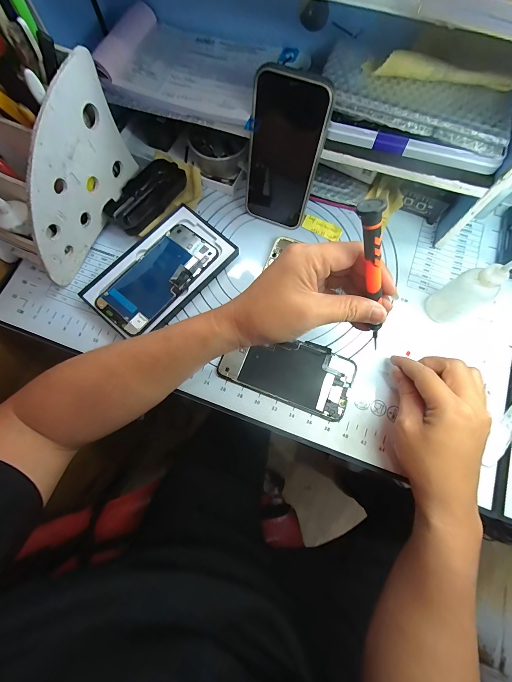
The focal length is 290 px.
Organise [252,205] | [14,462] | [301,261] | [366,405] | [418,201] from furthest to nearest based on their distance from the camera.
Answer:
[252,205] → [418,201] → [366,405] → [14,462] → [301,261]

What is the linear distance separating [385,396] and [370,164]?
243mm

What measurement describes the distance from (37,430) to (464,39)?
521 millimetres

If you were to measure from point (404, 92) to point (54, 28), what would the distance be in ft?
1.195

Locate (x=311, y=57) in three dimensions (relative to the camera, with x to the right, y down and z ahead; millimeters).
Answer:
(58, -298, 305)

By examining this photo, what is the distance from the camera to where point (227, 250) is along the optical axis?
0.358 meters

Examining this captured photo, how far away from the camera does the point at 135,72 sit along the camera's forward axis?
0.308 metres

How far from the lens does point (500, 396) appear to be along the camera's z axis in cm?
31.5

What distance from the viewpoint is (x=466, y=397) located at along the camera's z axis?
0.835 ft

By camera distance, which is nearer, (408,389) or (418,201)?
(408,389)

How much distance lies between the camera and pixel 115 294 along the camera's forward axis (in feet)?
1.105

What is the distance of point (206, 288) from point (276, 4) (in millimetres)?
306

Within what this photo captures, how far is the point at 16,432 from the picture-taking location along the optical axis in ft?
0.848

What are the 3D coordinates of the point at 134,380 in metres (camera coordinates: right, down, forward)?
(-0.108, 0.035, 0.260)

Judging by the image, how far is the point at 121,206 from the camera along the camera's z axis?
37.0 cm

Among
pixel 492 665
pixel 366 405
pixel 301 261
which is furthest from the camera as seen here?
pixel 492 665

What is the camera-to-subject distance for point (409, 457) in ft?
0.838

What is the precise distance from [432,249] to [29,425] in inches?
18.74

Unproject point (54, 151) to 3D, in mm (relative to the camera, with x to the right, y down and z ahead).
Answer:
(-188, -177, 272)

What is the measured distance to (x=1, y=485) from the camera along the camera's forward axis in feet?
0.754

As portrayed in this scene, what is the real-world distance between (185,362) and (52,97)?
25.6cm

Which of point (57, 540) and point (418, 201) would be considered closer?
point (418, 201)

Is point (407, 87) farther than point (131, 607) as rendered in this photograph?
Yes
